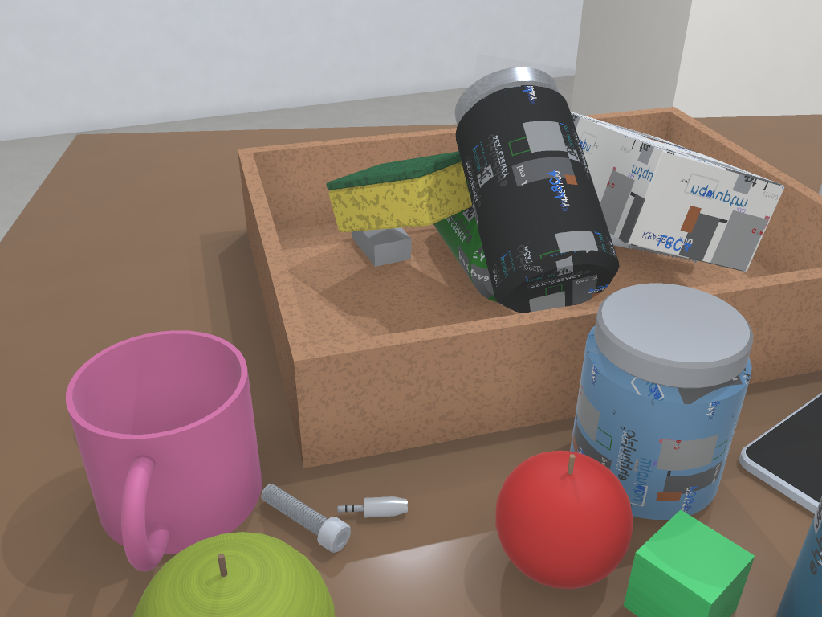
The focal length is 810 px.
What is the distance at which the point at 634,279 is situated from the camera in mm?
628

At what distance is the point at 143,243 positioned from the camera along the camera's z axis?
680mm

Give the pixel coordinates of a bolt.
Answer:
(309,518)

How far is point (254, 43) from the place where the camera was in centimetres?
289.0

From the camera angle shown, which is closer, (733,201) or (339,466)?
(339,466)

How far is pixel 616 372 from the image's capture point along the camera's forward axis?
0.390 metres

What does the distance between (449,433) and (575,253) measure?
0.418 feet

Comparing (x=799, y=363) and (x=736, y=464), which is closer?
(x=736, y=464)

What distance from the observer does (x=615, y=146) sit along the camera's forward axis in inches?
21.97

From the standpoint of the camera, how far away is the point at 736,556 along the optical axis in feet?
1.176

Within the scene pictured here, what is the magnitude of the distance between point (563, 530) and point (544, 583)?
35 millimetres

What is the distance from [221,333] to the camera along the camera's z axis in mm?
569

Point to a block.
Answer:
[384, 245]

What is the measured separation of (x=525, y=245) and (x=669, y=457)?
5.78 inches

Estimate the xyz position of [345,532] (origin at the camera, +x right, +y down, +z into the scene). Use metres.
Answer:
(-0.033, 0.112, 0.405)

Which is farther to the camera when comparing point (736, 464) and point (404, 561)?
point (736, 464)

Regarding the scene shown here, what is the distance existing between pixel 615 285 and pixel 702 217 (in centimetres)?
10.3

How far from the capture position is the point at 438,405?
459mm

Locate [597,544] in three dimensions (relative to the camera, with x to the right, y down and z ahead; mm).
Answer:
(82, 104, 356)
